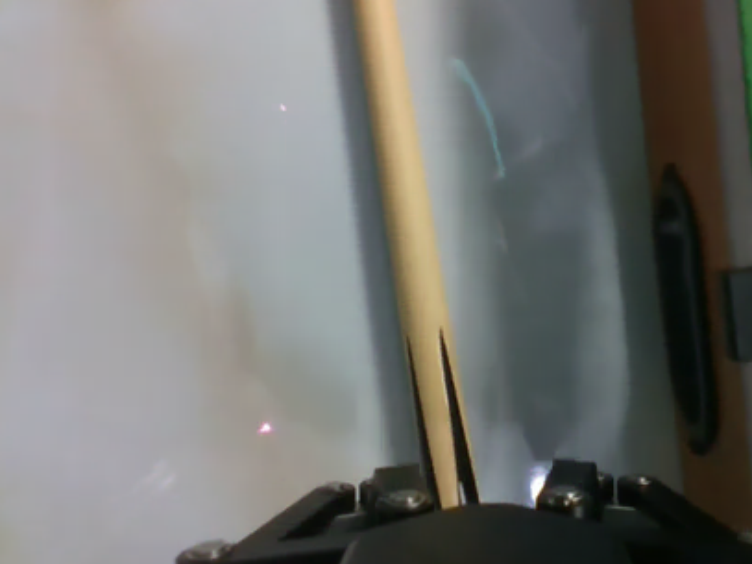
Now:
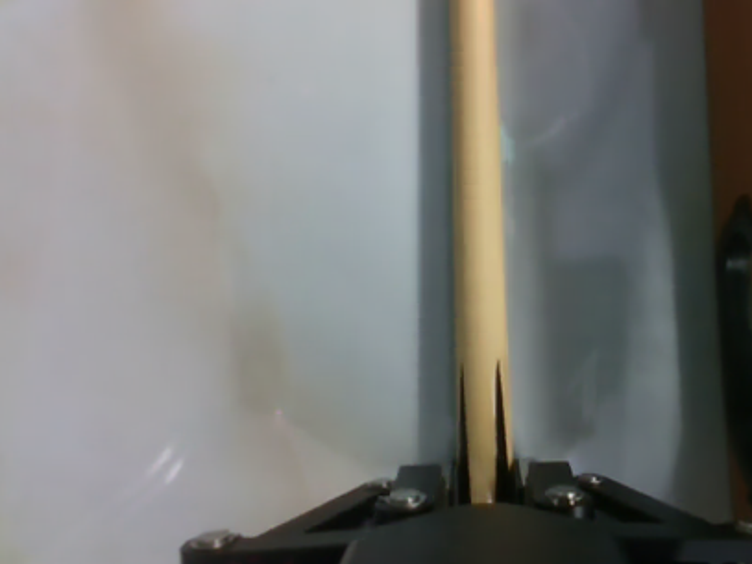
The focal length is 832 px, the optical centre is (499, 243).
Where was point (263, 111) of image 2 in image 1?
[227, 107]
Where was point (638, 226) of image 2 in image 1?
[581, 200]
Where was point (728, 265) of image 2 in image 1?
[663, 230]
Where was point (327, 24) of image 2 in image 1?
[284, 24]
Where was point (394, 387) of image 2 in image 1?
[359, 360]
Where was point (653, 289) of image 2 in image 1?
[598, 259]
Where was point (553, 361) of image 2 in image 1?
[507, 330]
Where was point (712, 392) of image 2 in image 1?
[658, 354]
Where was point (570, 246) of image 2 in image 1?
[518, 222]
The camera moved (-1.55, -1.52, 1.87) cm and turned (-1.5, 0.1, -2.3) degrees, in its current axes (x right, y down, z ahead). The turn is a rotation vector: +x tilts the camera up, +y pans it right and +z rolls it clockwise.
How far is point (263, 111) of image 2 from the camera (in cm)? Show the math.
In image 1: (227, 107)
Lens distortion: small
Corrected for the turn = (227, 107) rotated by (1.5, -0.1, 2.3) degrees = (230, 74)
Disparity in y = 74 - 111 = -37 px
Pixels from centre = 74 - 243 = -169 px
Depth = (focal length * move down - pixels from centre * move ahead) / disparity = (832 * (-1.52) - (-169) * 1.87) / (-37) = (-1264.64 - (-316.03)) / (-37) = -948.61 / (-37) = 25.6 cm
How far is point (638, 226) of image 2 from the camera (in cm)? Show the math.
In image 1: (581, 200)
Lens distortion: small
Corrected for the turn = (581, 200) rotated by (1.5, -0.1, 2.3) degrees = (582, 181)
Disparity in x = 582 - 638 = -56 px
Pixels from centre = 582 - 499 = 83 px
Depth = (focal length * move right - pixels from centre * move ahead) / disparity = (832 * (-1.55) - 83 * 1.87) / (-56) = (-1289.6 - 155.21) / (-56) = -1444.81 / (-56) = 25.8 cm
